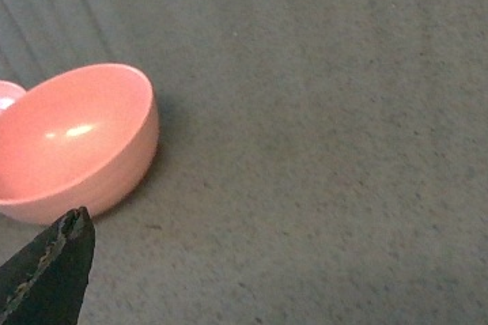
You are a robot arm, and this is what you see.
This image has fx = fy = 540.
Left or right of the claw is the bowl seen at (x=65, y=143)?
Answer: left
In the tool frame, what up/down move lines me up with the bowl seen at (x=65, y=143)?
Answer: down: 17.1 cm
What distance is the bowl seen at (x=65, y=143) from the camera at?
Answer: 41.9 cm
